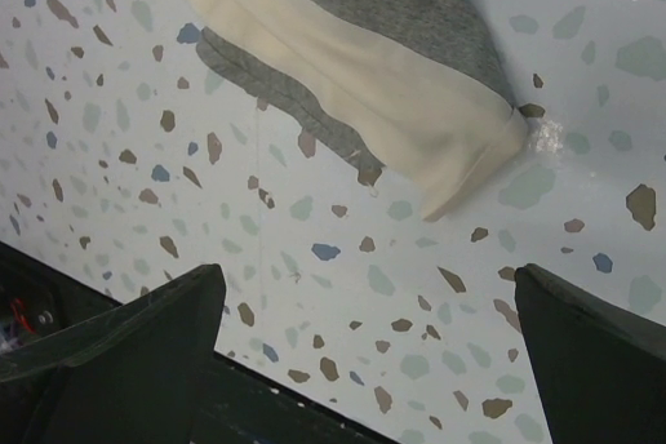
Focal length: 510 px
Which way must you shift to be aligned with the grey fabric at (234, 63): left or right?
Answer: Left.
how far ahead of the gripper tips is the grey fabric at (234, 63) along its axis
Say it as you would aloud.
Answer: Fourteen centimetres.
